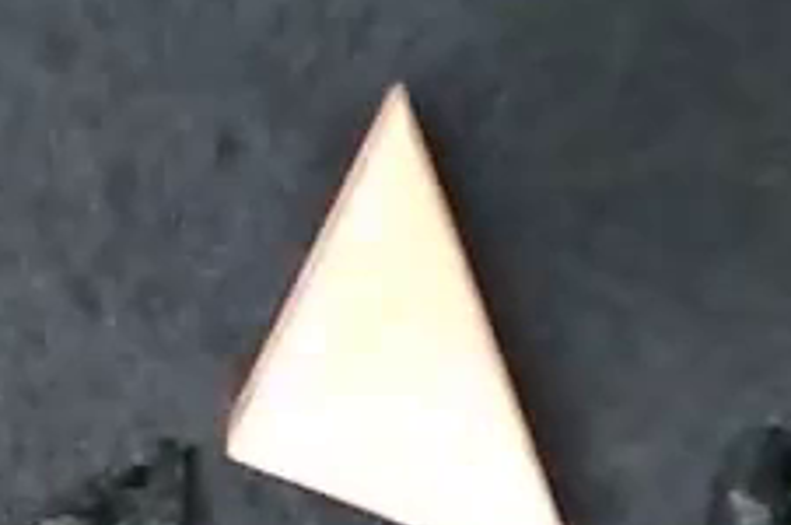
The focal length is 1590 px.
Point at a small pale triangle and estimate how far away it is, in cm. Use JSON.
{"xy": [376, 404], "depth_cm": 13.8}
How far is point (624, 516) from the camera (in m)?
0.151
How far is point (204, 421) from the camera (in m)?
0.148
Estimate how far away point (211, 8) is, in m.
0.133
